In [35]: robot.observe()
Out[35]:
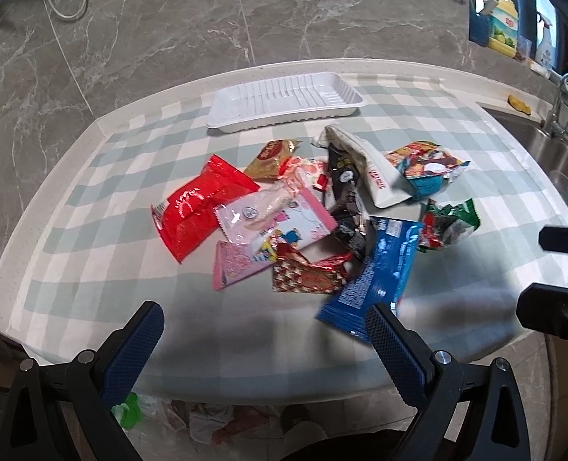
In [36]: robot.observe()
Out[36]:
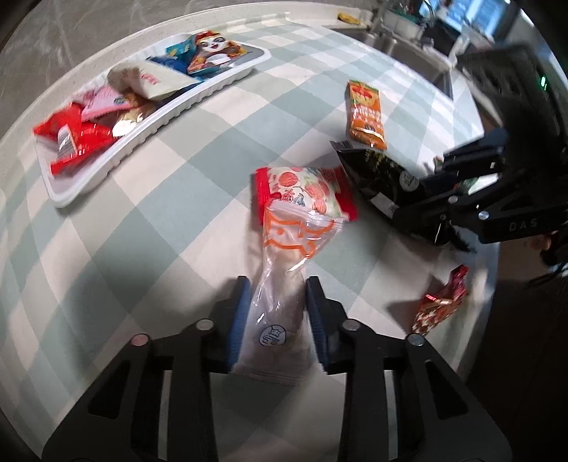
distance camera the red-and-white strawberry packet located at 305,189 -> ~5.7 inches
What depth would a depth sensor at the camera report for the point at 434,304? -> ~4.6 inches
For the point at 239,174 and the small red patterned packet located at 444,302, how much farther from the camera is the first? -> ~1.9 inches
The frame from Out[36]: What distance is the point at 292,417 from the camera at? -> ~3.9 inches
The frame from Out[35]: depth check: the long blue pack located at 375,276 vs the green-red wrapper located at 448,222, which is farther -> The green-red wrapper
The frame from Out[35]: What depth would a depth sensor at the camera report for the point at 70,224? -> ~12.3 inches
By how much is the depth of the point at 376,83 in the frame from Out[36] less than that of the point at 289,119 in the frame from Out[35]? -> 4.8 inches
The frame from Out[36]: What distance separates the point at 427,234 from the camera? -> ~5.7 inches
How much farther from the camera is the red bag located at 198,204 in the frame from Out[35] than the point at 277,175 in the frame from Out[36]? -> 3.7 inches
